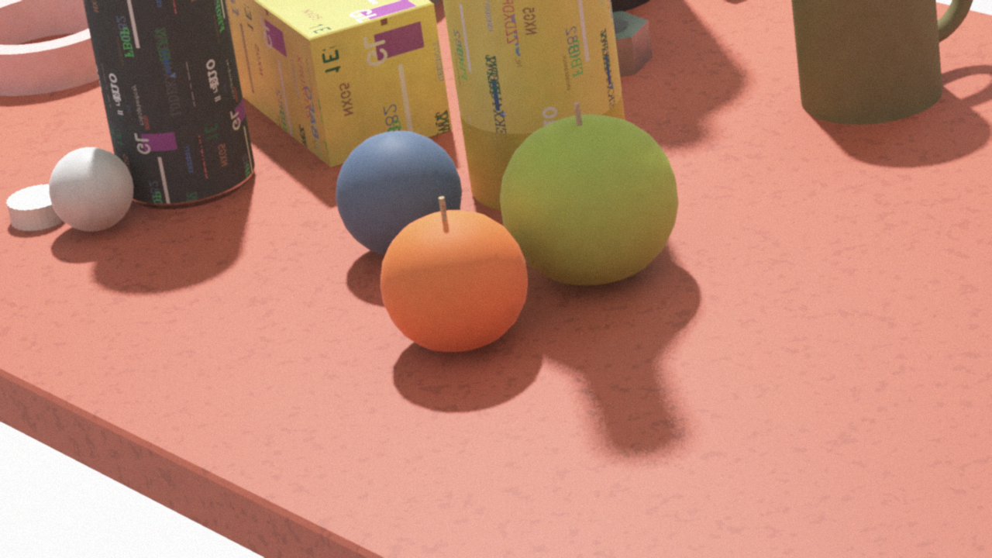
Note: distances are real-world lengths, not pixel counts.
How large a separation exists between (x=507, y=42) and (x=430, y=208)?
0.084 meters

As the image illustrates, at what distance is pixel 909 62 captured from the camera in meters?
1.435

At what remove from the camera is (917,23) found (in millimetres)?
1431

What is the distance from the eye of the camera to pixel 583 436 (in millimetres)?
1204

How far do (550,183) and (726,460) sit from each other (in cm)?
17.2

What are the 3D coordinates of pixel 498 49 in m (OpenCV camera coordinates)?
(0.001, -0.103, 1.370)

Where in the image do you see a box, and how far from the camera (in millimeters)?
(342, 69), 1465 millimeters

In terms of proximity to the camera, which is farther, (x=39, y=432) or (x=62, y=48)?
(x=62, y=48)

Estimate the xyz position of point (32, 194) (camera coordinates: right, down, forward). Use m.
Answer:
(-0.224, -0.041, 1.472)

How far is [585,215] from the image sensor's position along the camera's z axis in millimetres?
1284

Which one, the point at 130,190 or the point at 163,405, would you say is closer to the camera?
the point at 163,405

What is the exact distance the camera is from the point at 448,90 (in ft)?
5.095

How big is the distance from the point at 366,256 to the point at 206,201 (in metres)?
0.114

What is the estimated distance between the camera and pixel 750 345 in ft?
4.121

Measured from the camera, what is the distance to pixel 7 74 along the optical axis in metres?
1.622

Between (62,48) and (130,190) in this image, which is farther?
(62,48)

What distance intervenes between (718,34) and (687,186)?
0.188m

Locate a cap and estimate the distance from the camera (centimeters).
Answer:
(32, 209), 145.5 centimeters

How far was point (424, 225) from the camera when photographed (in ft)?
4.162
